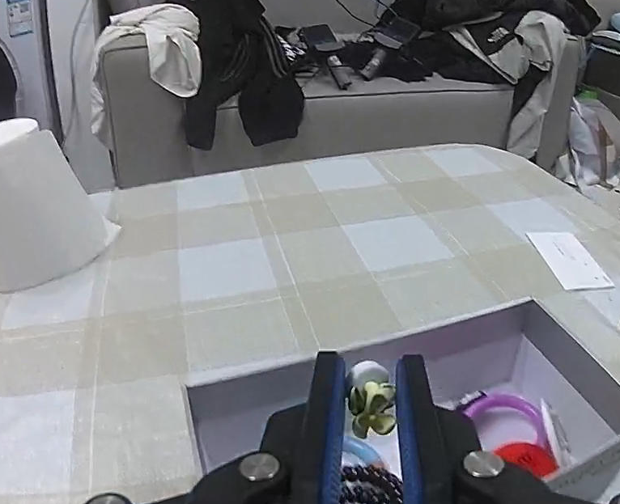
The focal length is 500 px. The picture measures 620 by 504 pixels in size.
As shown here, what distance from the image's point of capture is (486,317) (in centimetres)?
23.6

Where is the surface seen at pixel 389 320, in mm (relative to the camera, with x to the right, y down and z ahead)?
(53, 46, 330)

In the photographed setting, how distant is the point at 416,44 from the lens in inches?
50.58

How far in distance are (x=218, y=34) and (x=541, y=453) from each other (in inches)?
48.50

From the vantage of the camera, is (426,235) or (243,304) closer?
(243,304)

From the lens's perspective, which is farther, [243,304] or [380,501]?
[243,304]

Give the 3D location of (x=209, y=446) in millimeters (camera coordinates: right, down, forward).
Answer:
(-49, 91, 221)

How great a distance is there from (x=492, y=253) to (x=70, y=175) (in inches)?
14.73

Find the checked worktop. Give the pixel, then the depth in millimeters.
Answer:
[285, 266], 389 millimeters

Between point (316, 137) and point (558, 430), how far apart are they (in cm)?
102.4

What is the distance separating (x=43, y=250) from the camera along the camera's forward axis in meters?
0.365

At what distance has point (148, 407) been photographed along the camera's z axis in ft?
0.881

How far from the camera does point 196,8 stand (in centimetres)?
122.5

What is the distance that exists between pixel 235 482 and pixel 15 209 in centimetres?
34.9

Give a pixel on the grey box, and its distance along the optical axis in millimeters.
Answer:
(597, 409), 200 millimeters

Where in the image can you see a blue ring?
(366, 454)

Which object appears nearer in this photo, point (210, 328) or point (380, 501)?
point (380, 501)

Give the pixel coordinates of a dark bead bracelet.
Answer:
[373,498]

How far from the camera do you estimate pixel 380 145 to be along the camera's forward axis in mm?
1227

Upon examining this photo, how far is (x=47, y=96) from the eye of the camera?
1.151m

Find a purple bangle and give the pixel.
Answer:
(506, 413)

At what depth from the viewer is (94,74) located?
3.323 feet
